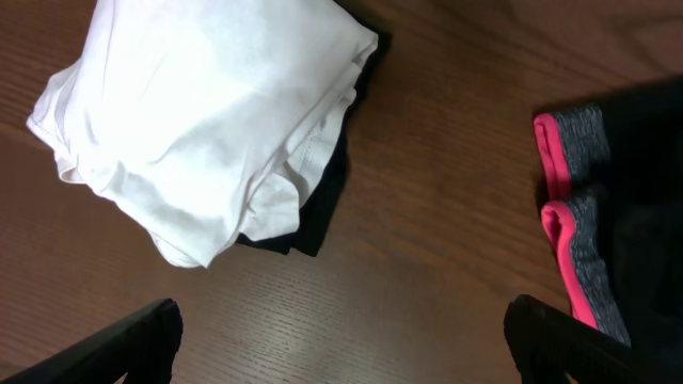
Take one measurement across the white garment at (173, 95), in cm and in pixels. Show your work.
Real size ≈ 17.8 cm
Edge pixels: (82, 52), (324, 166)
Size in pixels = √((324 - 82)² + (166 - 52)²) = 268 px
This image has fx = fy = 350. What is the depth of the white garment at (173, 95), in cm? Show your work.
Distance = focal length · real size / size in pixels = 350 · 17.8 / 268 = 23.2 cm
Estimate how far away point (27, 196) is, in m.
0.307
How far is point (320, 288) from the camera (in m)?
0.297
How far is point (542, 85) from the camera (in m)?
0.295
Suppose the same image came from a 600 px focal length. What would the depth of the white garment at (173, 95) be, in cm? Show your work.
Distance = focal length · real size / size in pixels = 600 · 17.8 / 268 = 39.9 cm
